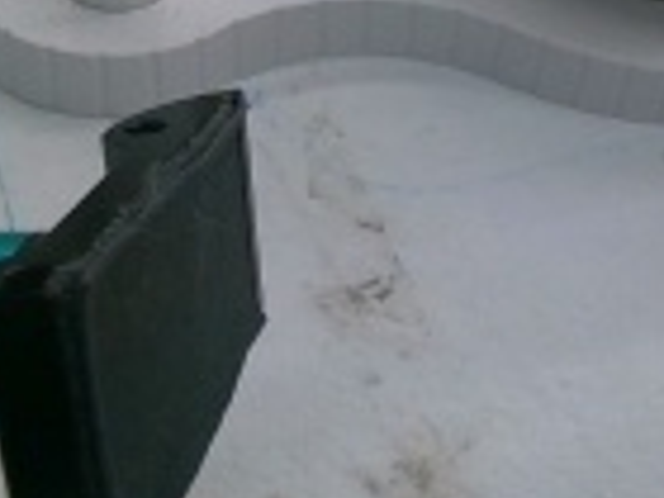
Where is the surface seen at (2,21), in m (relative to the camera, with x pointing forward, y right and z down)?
(0.219, -0.065, -0.047)

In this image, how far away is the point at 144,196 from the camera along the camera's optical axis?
0.084m

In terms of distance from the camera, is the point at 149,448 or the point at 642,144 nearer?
the point at 149,448

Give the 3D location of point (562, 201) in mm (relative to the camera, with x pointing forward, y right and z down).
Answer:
(211, 48, -10)

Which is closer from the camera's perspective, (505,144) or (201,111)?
(201,111)

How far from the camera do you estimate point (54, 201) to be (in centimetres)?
20.4

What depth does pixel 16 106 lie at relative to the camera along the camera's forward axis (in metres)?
0.222

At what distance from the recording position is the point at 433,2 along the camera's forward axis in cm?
23.5

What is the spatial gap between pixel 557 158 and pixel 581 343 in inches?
1.98

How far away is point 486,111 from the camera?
22.9cm

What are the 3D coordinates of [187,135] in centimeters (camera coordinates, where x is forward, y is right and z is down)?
(9.6, -1.3, -1.0)

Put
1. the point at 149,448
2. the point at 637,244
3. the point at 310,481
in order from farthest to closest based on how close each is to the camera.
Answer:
the point at 637,244 → the point at 310,481 → the point at 149,448

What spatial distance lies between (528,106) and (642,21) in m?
0.036

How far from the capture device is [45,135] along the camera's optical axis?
0.216m

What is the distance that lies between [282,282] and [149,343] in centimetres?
11.0

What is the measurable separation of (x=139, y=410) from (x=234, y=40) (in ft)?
0.507

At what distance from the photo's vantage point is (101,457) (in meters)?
0.077

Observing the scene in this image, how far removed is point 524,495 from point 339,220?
2.60 inches

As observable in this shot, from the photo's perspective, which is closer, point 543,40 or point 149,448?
point 149,448

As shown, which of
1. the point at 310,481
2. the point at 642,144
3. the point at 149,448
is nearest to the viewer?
the point at 149,448

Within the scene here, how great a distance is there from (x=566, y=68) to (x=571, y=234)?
4.6 cm

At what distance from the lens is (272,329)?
18.6 centimetres

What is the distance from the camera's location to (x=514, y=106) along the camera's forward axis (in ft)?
0.760
